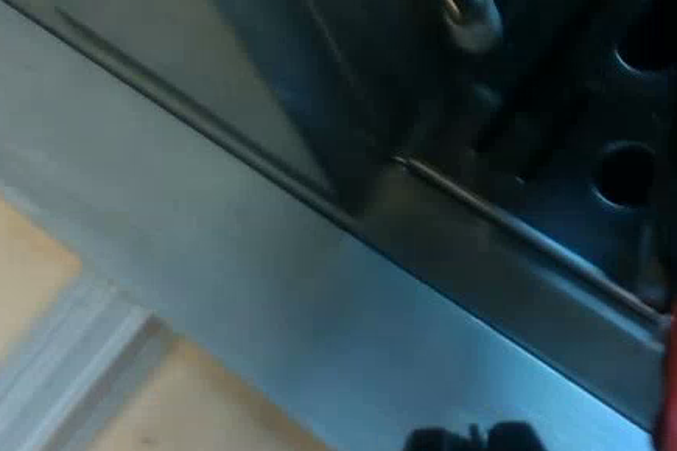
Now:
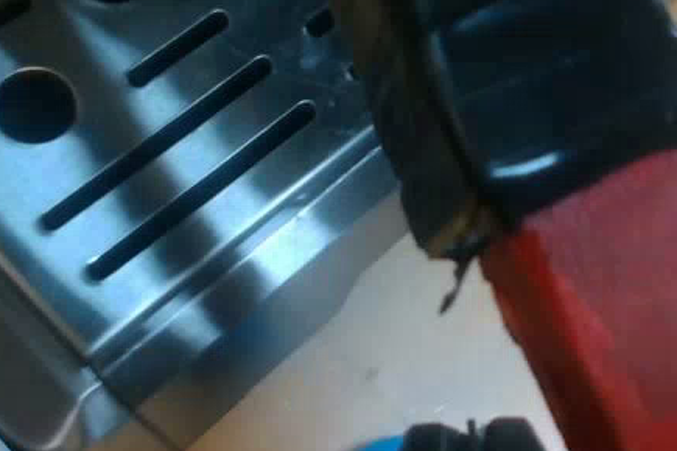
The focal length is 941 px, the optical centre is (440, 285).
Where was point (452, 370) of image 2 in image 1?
out of view
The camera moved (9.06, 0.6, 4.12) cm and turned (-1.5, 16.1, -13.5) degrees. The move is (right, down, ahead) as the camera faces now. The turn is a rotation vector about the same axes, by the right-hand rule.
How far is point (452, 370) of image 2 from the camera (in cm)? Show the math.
In image 1: out of view, so can't triangulate
Estimated depth ≈ 27.8 cm
